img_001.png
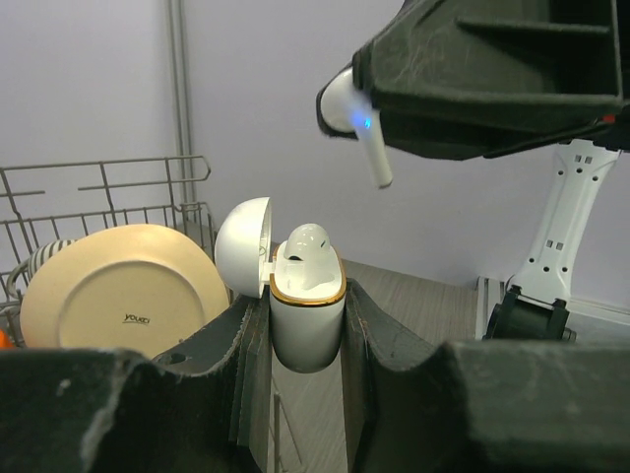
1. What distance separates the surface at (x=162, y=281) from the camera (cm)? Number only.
39.1
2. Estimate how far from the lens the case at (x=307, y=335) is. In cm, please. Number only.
10.7
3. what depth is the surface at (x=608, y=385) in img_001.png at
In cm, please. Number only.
3.2
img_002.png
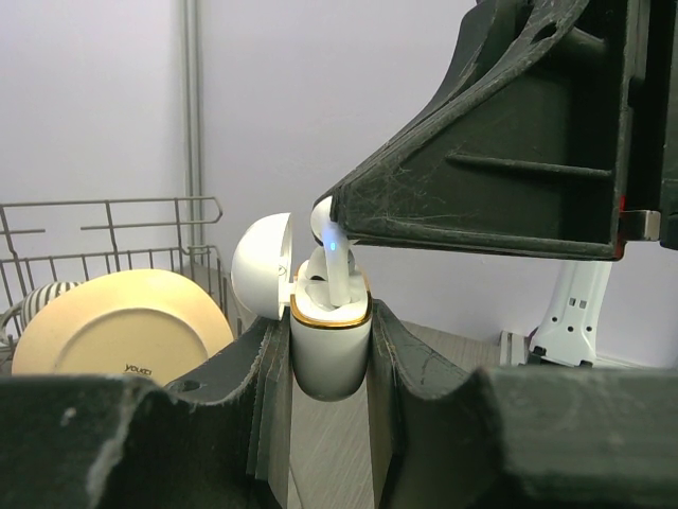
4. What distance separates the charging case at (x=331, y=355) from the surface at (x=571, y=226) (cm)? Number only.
8.1
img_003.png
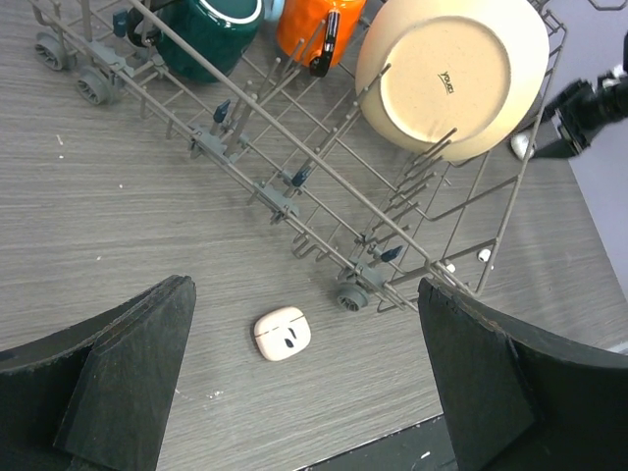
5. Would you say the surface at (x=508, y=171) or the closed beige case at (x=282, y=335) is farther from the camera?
surface at (x=508, y=171)
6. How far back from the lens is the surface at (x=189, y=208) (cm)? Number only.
38.4
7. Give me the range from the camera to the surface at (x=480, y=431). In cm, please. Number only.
9.6
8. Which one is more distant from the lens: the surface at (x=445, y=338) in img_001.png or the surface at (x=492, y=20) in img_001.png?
surface at (x=445, y=338) in img_001.png
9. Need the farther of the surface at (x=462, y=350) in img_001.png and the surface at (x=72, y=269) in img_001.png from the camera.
surface at (x=72, y=269) in img_001.png
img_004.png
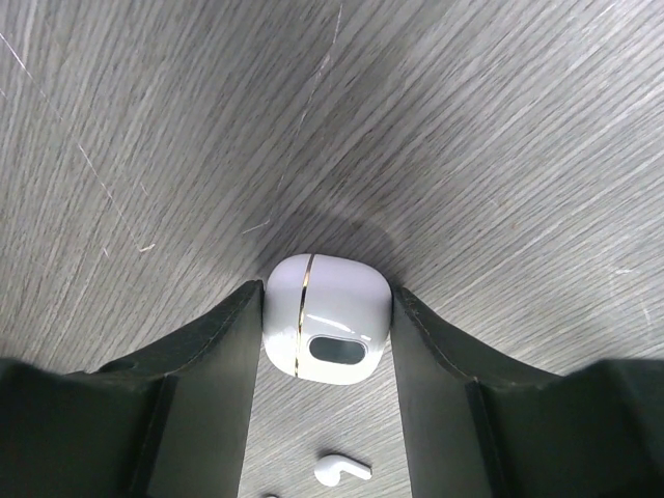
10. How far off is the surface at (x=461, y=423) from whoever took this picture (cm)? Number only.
6.3
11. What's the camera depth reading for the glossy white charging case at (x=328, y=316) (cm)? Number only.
12.9
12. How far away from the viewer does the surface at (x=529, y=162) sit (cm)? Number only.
11.4
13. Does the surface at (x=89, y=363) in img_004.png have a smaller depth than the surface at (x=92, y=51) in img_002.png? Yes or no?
Yes
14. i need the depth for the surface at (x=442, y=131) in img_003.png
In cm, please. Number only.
44.0
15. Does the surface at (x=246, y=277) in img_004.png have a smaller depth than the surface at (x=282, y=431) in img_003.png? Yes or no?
Yes
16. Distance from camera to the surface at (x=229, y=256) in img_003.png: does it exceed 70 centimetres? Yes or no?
No
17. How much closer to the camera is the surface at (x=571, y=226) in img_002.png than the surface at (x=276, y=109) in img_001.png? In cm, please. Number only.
69.6
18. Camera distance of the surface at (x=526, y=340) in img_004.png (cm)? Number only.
15.4
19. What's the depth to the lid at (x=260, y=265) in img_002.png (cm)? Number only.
10.7
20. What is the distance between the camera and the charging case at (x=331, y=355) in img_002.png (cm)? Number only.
10.7
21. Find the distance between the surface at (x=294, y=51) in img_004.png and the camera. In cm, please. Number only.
10.7
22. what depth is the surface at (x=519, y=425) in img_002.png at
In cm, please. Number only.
3.2
